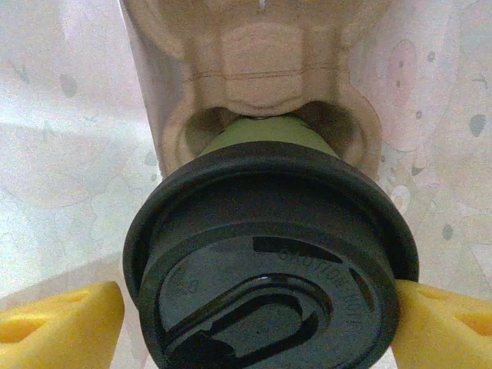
Operator: How far sideways, vertically and forward or back is the takeout coffee at (269,269) from the tool tip?
Robot: 0.2 inches right, 0.9 inches up, 0.5 inches back
